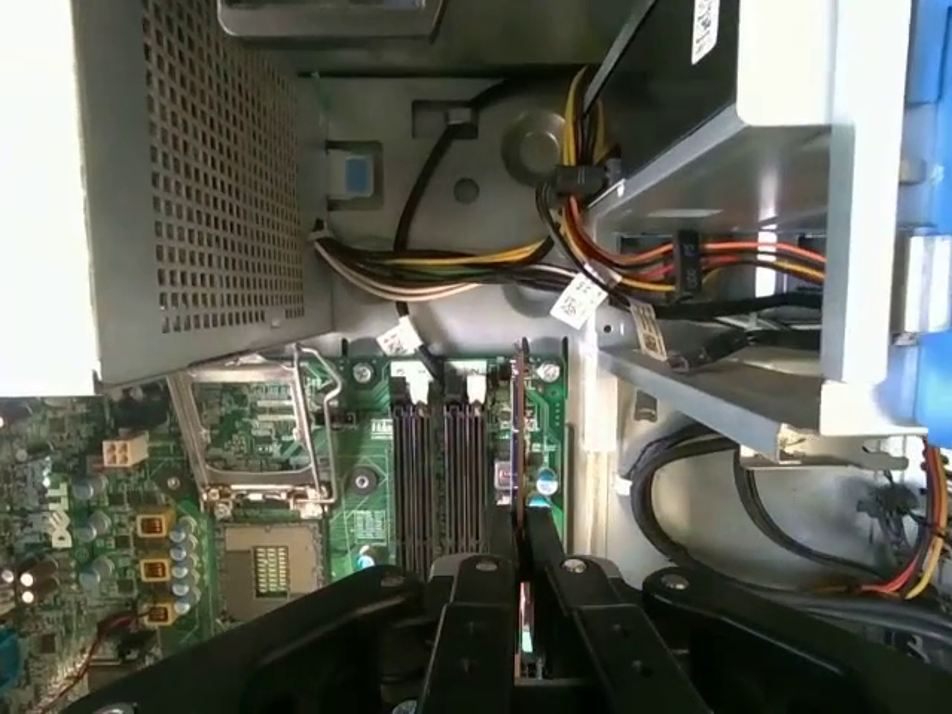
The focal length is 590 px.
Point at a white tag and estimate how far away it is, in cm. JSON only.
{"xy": [583, 296], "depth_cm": 20.3}
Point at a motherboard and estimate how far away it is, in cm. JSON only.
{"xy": [173, 506], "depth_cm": 23.3}
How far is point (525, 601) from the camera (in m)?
0.132
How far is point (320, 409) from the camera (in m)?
0.221
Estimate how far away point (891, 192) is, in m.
0.077
